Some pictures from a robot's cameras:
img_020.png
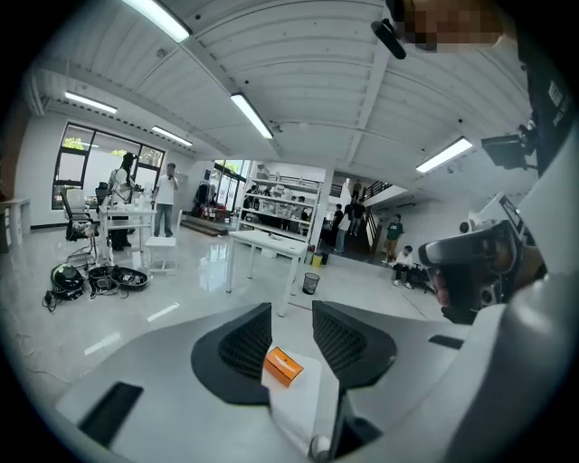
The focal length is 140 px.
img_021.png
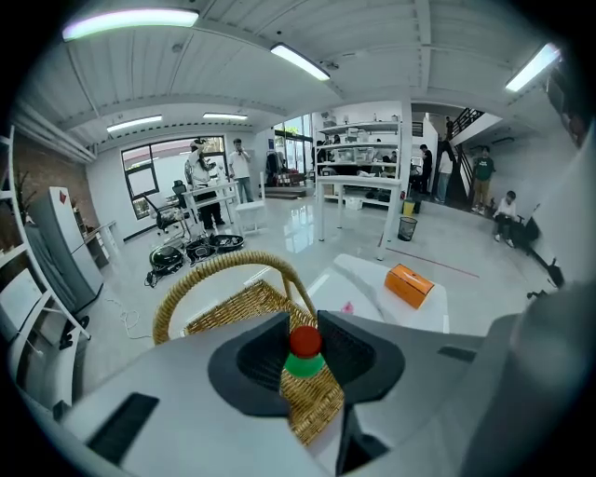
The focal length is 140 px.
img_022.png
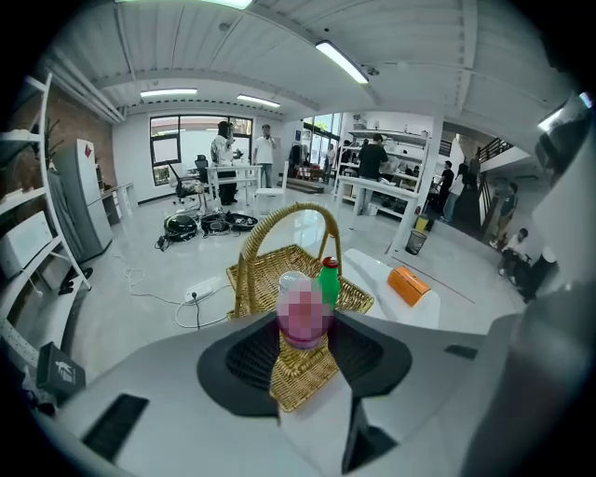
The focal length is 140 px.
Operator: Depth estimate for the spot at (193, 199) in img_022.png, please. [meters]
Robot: About 2.9 m
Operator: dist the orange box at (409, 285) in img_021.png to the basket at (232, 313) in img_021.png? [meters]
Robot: About 0.5 m
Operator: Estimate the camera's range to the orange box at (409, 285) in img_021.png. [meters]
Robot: About 0.4 m
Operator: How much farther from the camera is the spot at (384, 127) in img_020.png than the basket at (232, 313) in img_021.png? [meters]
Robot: 1.4 m
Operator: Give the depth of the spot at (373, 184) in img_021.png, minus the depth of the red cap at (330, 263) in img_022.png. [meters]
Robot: 0.9 m
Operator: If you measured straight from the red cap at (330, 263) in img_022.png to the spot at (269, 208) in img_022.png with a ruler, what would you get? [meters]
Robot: About 2.6 m
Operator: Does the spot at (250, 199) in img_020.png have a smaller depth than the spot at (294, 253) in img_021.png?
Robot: No
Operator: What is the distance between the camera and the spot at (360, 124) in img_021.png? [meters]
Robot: About 2.2 m
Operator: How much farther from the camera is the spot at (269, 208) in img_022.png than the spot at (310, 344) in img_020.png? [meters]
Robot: 1.5 m
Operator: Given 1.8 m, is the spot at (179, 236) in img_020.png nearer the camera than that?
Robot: No
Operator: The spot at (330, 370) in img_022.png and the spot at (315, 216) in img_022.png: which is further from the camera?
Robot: The spot at (315, 216) in img_022.png
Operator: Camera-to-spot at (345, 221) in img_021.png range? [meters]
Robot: About 2.3 m
